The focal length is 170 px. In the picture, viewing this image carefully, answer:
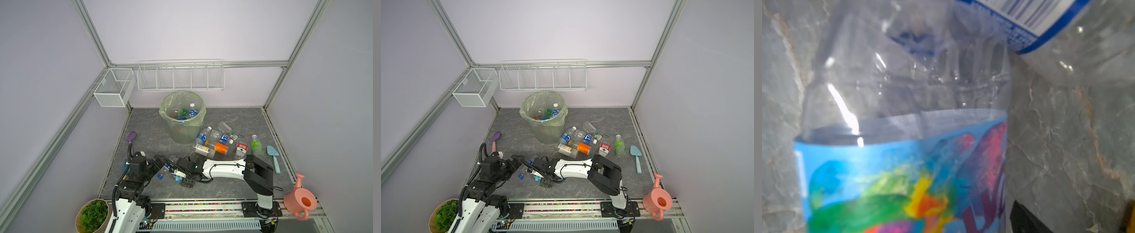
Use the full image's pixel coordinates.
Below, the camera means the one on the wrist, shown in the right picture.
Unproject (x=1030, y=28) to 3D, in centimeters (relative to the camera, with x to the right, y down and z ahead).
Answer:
(3.1, -3.2, 6.8)

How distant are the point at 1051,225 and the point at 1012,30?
0.145m

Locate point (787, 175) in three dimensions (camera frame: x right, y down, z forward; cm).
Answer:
(-9.2, 3.1, 8.8)

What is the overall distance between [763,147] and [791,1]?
7.4cm

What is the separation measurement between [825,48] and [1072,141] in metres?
0.176

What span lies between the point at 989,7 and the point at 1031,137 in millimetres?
92

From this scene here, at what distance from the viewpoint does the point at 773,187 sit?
8.7cm

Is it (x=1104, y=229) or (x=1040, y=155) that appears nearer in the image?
(x=1040, y=155)

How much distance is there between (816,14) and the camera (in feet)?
0.273

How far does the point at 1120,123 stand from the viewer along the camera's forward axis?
0.477 feet

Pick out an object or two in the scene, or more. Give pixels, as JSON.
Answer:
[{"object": "clear multicoloured-label plastic bottle", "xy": [901, 176]}]

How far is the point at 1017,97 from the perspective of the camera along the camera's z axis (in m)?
0.119

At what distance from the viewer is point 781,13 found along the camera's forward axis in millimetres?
79

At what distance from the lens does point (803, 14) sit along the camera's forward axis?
3.22 inches

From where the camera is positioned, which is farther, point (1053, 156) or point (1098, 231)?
point (1098, 231)

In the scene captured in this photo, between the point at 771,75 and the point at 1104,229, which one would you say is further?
the point at 1104,229

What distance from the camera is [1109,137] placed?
0.473 ft

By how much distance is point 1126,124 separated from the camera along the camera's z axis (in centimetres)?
14.7
